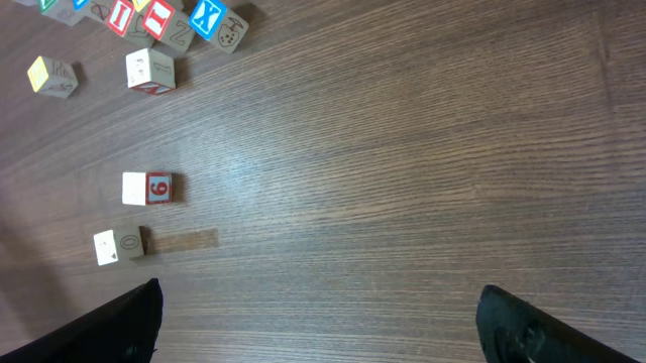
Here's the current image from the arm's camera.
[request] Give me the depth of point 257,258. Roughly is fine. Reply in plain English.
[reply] I'd estimate 276 millimetres.
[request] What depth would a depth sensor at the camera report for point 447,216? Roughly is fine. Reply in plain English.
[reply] The depth is 219 millimetres.
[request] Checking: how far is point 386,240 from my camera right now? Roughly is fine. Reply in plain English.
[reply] 235 millimetres.
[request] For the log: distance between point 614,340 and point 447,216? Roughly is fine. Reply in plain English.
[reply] Roughly 111 millimetres.
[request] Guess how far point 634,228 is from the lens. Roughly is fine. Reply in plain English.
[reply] It's roughly 181 millimetres from the lens.
